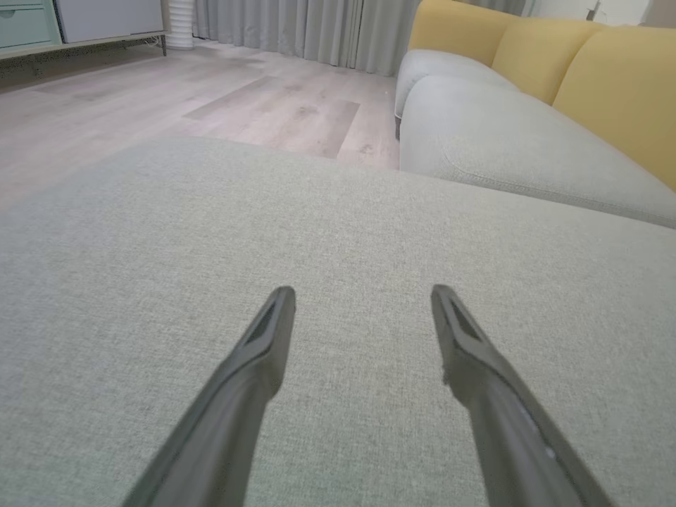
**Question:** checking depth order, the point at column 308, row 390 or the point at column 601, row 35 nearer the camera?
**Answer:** point at column 308, row 390

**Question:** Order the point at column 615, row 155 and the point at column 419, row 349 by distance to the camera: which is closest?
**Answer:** point at column 419, row 349

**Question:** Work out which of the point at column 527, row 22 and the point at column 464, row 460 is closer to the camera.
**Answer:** point at column 464, row 460

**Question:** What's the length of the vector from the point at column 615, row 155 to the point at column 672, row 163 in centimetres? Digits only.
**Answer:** 15.0

